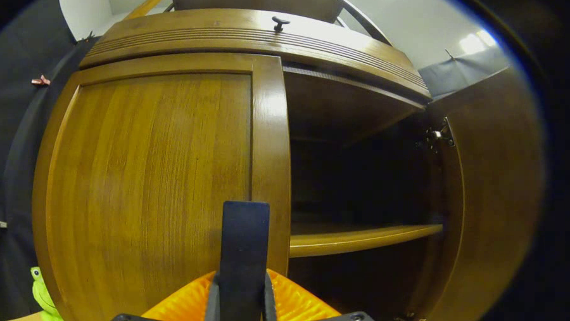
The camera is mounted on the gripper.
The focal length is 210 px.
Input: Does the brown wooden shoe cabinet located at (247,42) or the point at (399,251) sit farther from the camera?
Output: point at (399,251)
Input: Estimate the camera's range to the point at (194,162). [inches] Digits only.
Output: 6.3
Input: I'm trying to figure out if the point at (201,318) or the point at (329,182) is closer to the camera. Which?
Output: point at (201,318)
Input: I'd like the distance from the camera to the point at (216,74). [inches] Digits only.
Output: 7.3
